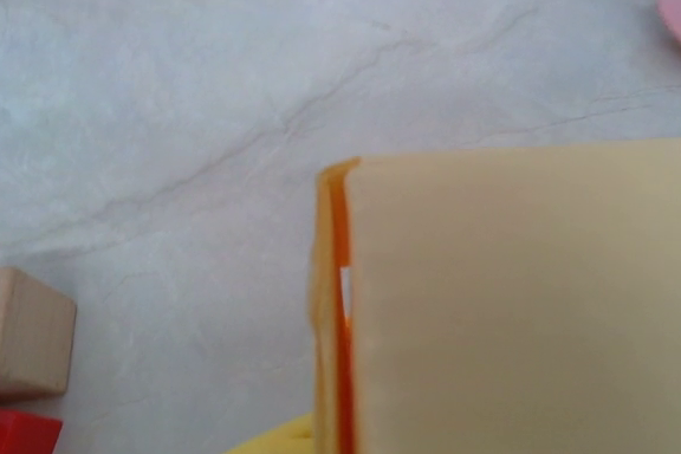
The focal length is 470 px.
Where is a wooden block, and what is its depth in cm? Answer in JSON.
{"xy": [28, 318], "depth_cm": 12.6}
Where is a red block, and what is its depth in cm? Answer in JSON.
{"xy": [19, 438], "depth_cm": 11.9}
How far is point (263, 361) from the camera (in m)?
0.14
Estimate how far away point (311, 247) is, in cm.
15.5
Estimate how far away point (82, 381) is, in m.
0.14
